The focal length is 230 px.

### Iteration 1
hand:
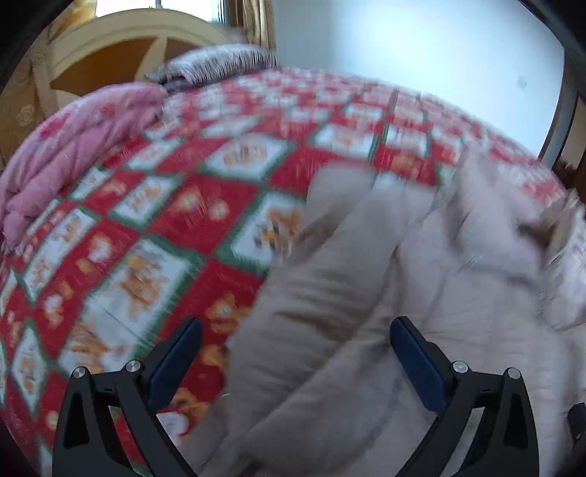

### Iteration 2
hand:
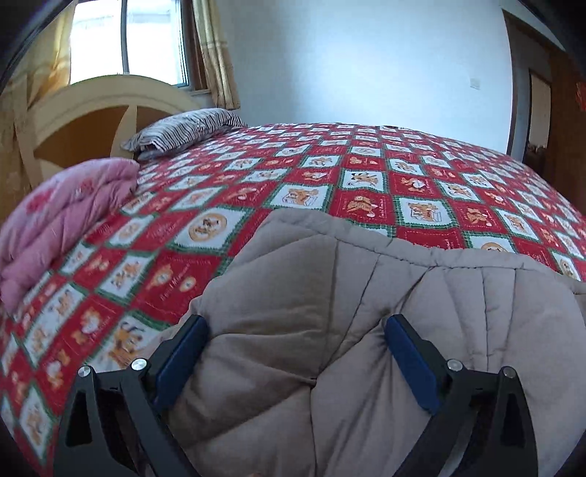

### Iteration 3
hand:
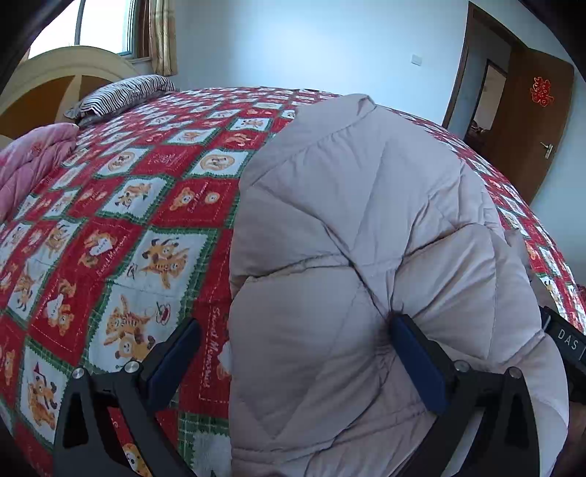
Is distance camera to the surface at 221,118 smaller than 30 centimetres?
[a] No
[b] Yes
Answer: [a] No
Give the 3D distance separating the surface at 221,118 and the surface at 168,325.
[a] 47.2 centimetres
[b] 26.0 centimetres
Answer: [a] 47.2 centimetres
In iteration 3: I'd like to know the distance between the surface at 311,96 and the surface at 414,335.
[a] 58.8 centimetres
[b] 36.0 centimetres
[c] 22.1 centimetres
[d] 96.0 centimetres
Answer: [d] 96.0 centimetres
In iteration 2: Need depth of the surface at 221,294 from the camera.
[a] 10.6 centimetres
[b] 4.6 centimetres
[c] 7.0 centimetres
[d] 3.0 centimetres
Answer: [a] 10.6 centimetres
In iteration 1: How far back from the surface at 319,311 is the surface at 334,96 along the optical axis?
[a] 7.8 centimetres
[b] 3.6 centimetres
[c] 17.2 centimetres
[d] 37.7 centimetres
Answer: [d] 37.7 centimetres
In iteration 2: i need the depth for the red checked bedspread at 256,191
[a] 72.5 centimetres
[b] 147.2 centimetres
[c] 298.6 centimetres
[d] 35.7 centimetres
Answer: [d] 35.7 centimetres
